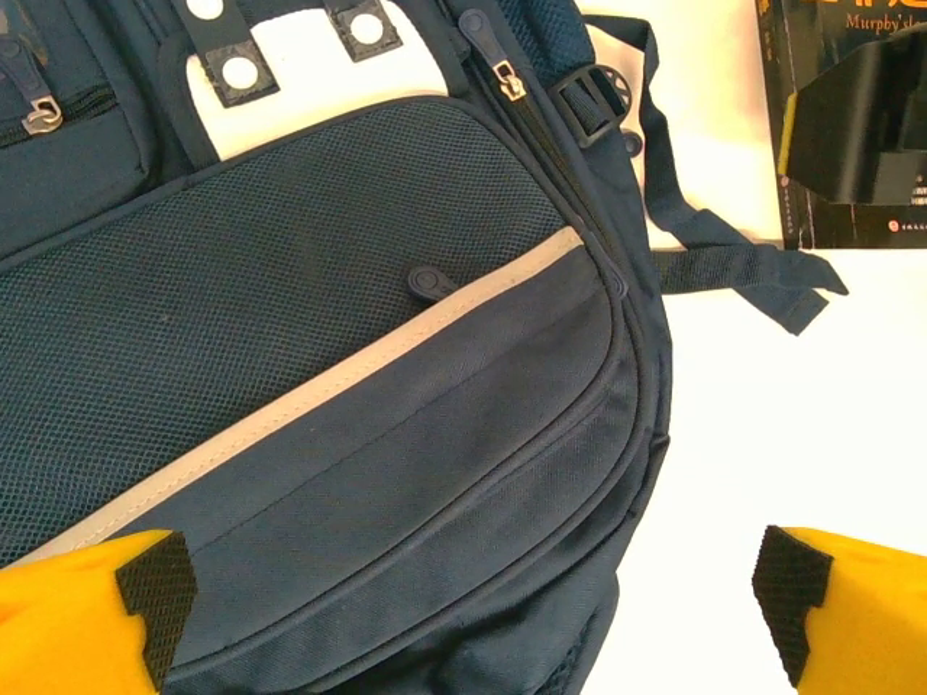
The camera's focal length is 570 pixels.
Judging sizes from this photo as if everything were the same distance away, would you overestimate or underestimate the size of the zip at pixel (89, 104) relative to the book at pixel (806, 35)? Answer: overestimate
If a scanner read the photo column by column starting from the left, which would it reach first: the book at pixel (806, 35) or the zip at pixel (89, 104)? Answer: the zip
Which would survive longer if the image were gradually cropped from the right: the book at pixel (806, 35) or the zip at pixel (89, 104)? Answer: the zip
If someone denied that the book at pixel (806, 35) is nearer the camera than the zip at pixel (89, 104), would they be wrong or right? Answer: right
